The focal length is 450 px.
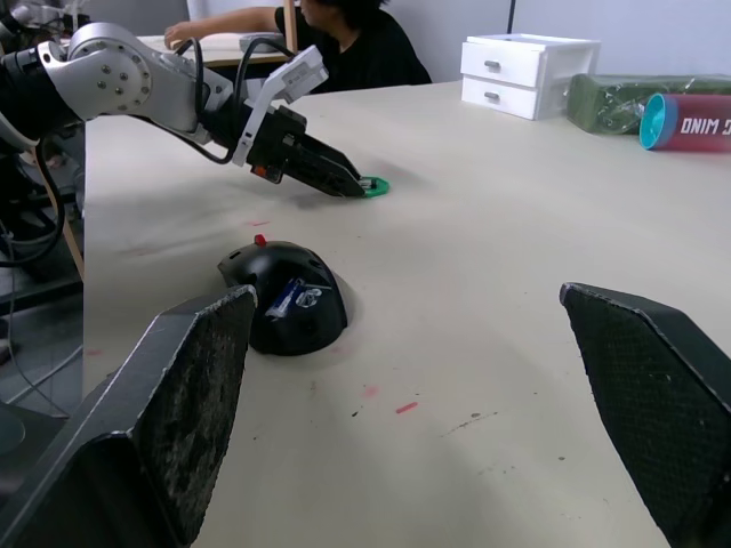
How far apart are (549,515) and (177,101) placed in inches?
14.75

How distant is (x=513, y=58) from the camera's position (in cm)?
71.4

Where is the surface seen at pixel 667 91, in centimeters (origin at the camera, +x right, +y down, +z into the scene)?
(39.3, -23.0, 58.1)

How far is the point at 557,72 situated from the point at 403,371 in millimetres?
628

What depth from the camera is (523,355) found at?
0.24 m

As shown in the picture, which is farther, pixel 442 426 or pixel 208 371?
pixel 442 426

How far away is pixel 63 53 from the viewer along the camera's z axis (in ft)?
1.08

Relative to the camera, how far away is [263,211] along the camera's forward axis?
15.74 inches

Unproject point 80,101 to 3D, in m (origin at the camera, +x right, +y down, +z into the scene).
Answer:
(-0.211, -0.124, 0.331)

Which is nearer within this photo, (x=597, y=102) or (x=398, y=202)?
(x=398, y=202)

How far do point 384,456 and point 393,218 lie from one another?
235 millimetres

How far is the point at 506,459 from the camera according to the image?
0.19 m

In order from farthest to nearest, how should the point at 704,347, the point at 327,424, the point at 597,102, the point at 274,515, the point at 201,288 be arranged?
the point at 597,102, the point at 201,288, the point at 327,424, the point at 274,515, the point at 704,347

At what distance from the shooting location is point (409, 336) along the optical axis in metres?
0.26

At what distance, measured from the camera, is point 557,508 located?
0.17 meters

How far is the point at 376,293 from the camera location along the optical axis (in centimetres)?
29.2

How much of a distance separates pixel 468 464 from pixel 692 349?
0.447ft

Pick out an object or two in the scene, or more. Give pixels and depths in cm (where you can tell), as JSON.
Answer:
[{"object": "battery", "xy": [287, 299], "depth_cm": 24.6}, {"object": "person", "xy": [343, 39]}]
